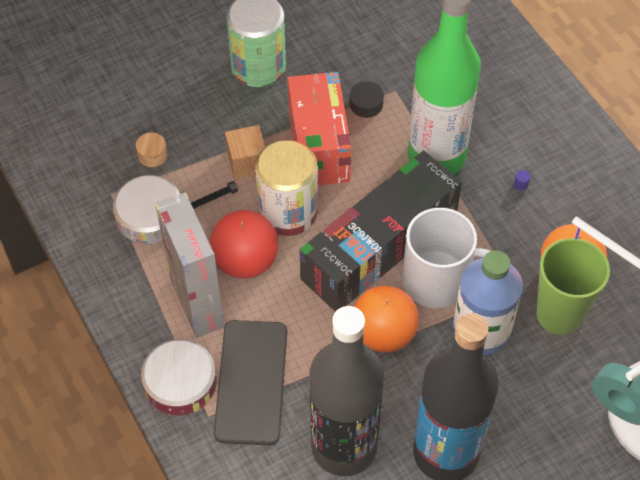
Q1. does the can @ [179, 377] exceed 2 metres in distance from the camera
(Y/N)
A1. N

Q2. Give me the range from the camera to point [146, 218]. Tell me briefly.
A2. 1.60 metres, roughly.

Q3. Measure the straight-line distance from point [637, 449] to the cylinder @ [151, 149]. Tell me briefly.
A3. Roughly 0.71 metres in a straight line.

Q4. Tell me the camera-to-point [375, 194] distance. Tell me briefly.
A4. Around 1.57 metres.

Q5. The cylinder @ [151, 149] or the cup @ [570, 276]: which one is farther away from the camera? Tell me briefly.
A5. The cylinder is the farther one.

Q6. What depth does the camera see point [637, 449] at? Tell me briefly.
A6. 1.46 metres, roughly.

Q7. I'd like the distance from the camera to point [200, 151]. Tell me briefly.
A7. I'd estimate 1.70 metres.

